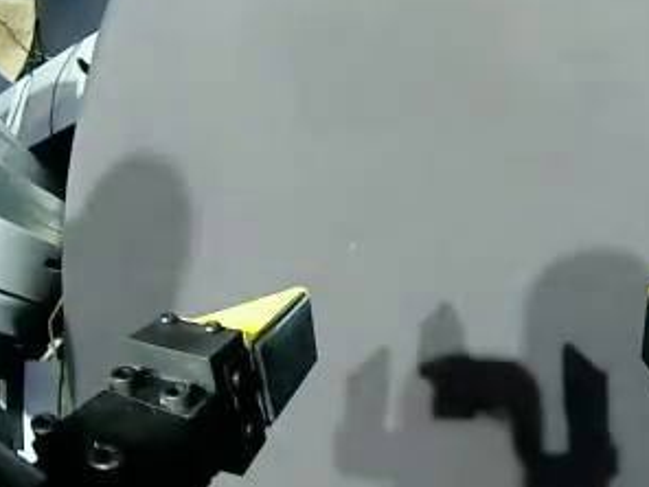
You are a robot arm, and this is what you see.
Prompt: what is distance of point (378, 420) to the camera
Roughly is fine. Don't use digits.
Response: two hundred twenty-nine millimetres

Prompt: Does the gap between the lens and point (549, 323) exceed 500 millimetres? Reply YES or NO.
Response: NO

Prompt: What's the 3D distance point (378, 420) to point (522, 176)? Roughly is fine. Don't use digits.
Response: one hundred fifty millimetres

Prompt: Looking at this photo, is point (141, 367) farther from the camera than point (522, 176)? Reply YES or NO.
Response: NO

Prompt: What depth would a depth sensor at the camera report for point (527, 360)? Roughly is fine. Don't use digits.
Response: two hundred six millimetres

Prompt: Which is nearest the camera out of point (386, 266) and point (119, 7)?
Response: point (386, 266)

